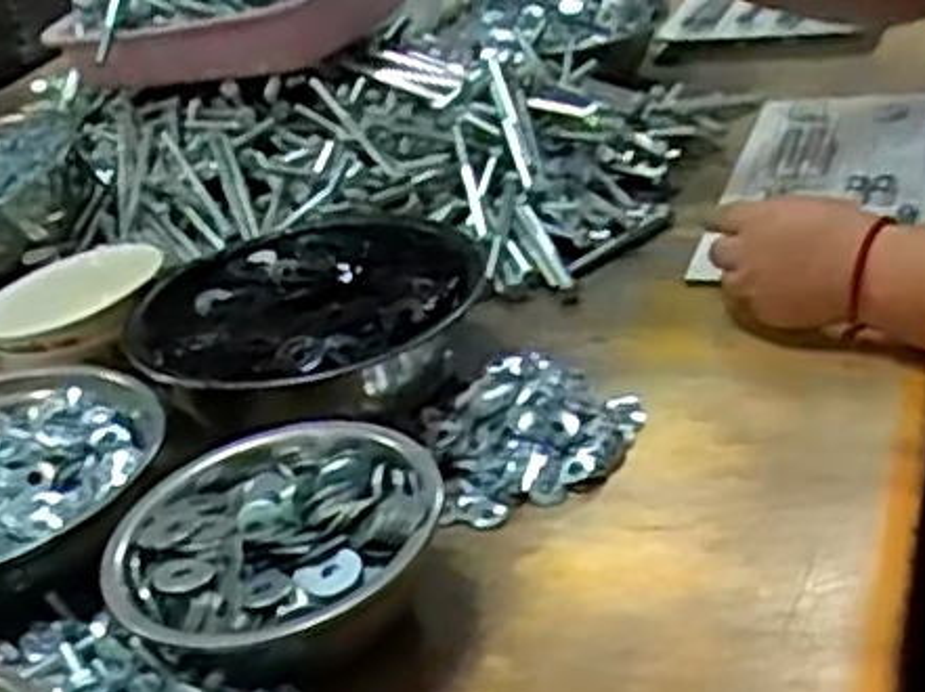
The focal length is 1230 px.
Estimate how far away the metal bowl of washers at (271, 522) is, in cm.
64.4
